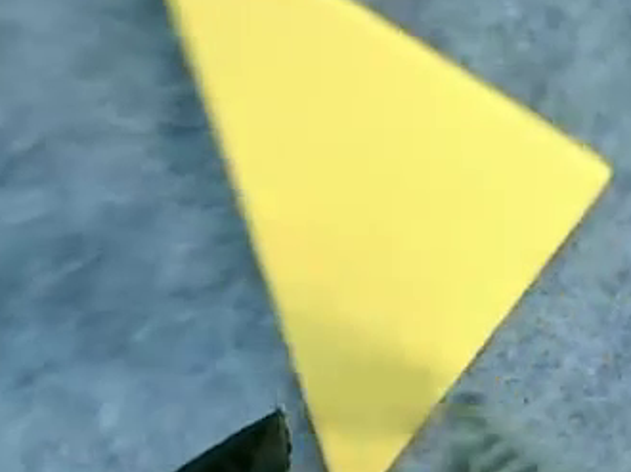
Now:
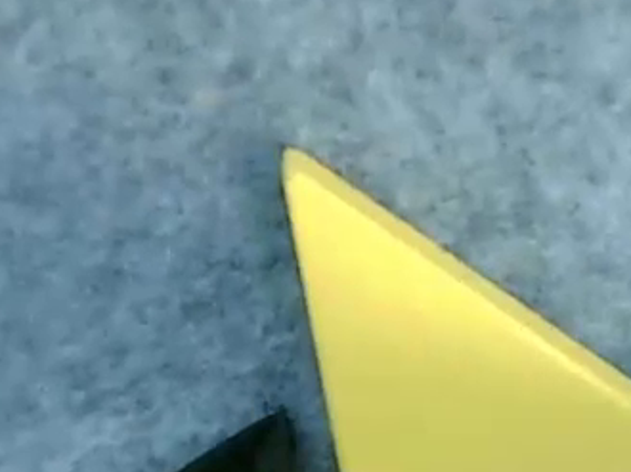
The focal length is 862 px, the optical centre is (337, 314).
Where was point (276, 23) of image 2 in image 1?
out of view
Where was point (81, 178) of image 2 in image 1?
out of view
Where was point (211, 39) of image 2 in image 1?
out of view
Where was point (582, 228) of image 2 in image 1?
out of view
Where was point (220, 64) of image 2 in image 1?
out of view
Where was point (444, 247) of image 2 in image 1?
out of view
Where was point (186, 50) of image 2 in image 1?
out of view
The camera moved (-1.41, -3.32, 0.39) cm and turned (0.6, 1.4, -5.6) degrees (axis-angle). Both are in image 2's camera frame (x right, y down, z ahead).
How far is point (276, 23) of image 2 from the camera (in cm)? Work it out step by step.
Match in image 1: out of view, so can't triangulate
Estimated depth ≈ 8.9 cm
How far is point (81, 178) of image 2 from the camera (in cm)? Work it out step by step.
Match in image 1: out of view, so can't triangulate
Estimated depth ≈ 9.6 cm
